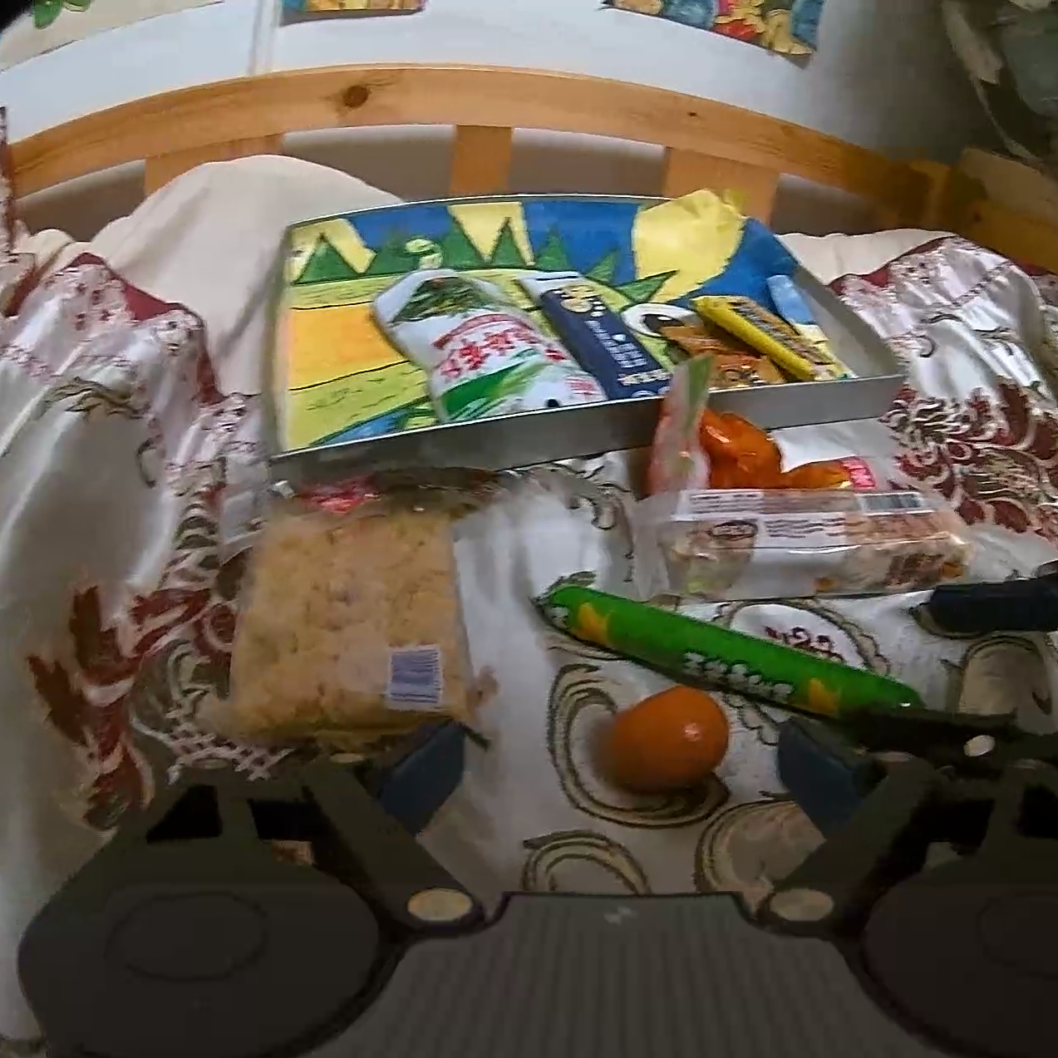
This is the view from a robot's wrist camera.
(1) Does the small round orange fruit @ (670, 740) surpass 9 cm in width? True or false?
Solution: false
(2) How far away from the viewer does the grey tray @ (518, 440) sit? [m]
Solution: roughly 0.258 m
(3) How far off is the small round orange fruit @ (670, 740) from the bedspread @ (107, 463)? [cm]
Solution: roughly 24.3 cm
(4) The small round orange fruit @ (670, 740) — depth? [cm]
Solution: roughly 16.5 cm
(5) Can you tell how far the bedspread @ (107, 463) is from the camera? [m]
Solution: roughly 0.184 m
